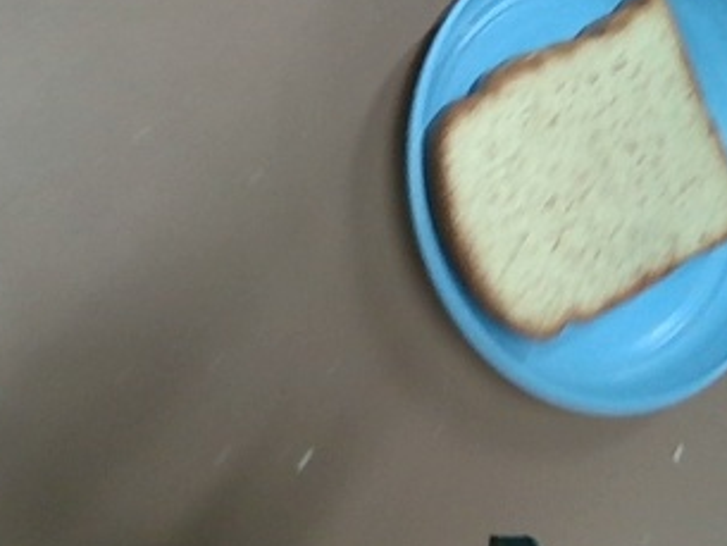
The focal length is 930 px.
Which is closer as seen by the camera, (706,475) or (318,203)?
(318,203)

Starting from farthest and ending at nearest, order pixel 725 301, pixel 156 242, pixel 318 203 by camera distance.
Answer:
1. pixel 725 301
2. pixel 318 203
3. pixel 156 242

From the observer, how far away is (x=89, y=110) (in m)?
0.318

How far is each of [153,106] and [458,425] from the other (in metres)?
0.177

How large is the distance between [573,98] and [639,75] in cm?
3.7

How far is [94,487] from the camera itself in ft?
1.053

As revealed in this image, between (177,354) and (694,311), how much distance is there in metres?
0.231

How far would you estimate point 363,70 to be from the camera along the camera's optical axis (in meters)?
0.366

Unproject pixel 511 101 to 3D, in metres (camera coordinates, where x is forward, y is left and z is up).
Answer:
(0.370, -0.058, 0.069)

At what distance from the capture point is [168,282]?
33.2cm

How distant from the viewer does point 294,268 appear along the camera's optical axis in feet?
1.160

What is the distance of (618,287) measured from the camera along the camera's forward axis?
0.392 metres

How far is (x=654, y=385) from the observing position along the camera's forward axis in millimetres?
404

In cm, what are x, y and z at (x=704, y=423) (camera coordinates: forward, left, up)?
(44.2, -15.4, -6.8)

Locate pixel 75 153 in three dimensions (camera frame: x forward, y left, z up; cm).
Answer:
(31.6, 10.2, 4.2)

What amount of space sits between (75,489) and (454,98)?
0.209 metres

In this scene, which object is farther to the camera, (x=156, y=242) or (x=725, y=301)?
(x=725, y=301)

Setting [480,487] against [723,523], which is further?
[723,523]

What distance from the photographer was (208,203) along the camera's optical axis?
33.9 centimetres

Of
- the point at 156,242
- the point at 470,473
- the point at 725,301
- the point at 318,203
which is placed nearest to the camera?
the point at 156,242

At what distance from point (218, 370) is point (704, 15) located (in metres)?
0.268

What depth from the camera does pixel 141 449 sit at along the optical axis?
328 millimetres

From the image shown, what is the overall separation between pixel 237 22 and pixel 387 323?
5.16 inches
